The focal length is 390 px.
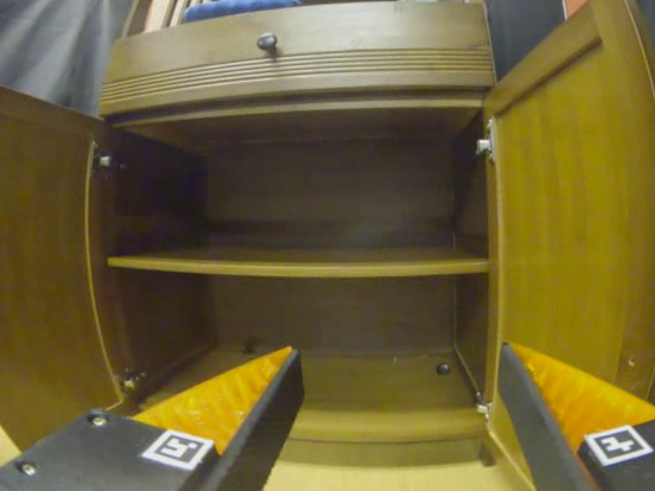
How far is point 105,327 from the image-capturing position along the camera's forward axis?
484mm

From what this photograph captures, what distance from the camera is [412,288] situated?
0.791 metres

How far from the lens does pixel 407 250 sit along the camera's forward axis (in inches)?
23.90

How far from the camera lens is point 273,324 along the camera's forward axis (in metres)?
0.847

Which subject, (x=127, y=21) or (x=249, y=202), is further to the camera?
(x=249, y=202)

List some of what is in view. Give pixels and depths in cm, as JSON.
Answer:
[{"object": "small round knob", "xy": [267, 44], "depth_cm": 40.4}]

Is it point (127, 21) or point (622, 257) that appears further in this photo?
point (127, 21)

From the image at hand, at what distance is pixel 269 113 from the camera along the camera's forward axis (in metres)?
0.443

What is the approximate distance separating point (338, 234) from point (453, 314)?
0.317m

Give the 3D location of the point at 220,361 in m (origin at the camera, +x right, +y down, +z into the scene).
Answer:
(-0.237, 0.283, 0.765)

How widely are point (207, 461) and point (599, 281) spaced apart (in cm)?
24.5

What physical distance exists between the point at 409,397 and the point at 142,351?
46.0 centimetres

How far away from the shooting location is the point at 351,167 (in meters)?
0.747

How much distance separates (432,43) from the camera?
1.268ft

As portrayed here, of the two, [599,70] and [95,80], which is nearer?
[599,70]

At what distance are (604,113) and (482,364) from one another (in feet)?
1.495

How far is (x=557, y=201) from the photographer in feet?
0.856

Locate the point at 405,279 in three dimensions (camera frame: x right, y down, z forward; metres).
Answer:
(0.162, 0.083, 0.790)
